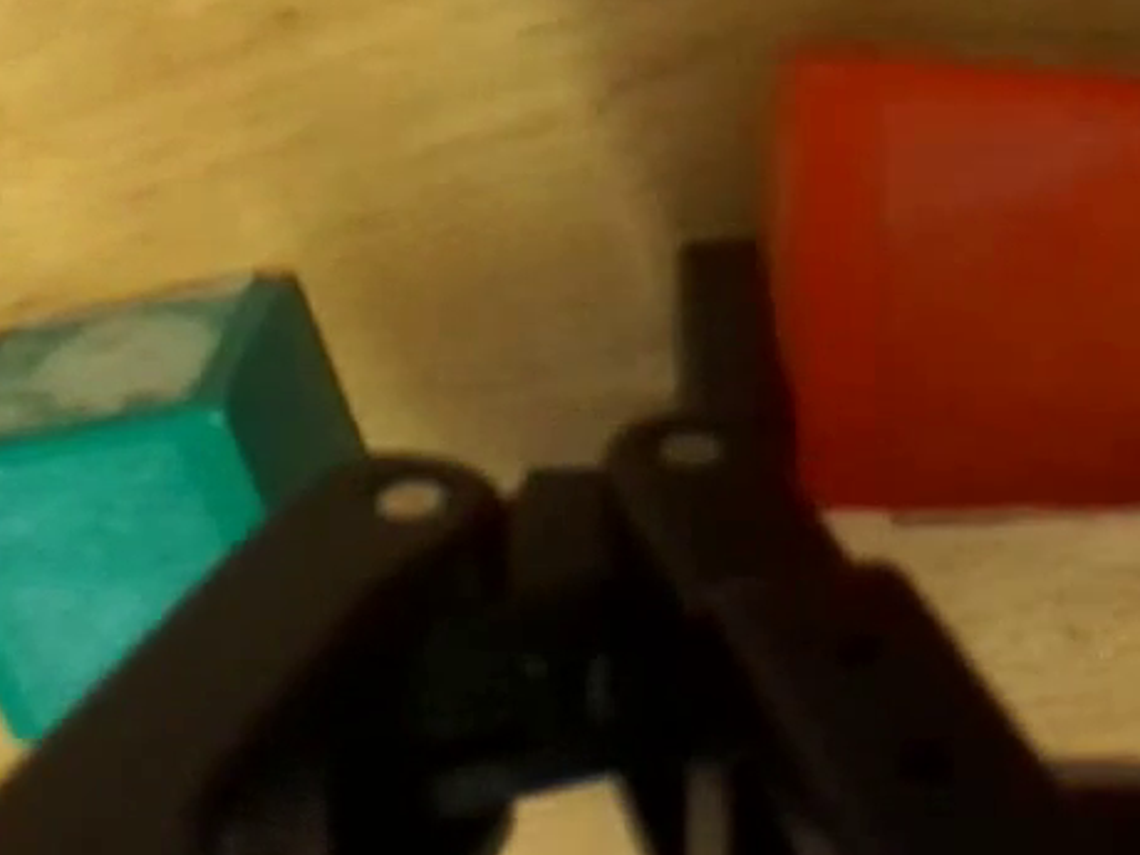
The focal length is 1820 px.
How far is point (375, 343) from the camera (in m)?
0.18
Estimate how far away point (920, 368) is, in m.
0.14
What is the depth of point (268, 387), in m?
0.16
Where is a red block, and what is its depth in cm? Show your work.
Location: (1044, 236)
Edges: (1049, 70), (1049, 509)
Span in pixels = 509 - 70 = 439 px
True span ≈ 3.3 cm
Depth = focal length * true span / span in pixels = 1820 * 3.3 / 439 = 13.7 cm
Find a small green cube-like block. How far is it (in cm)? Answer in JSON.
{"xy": [132, 422], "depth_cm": 15.5}
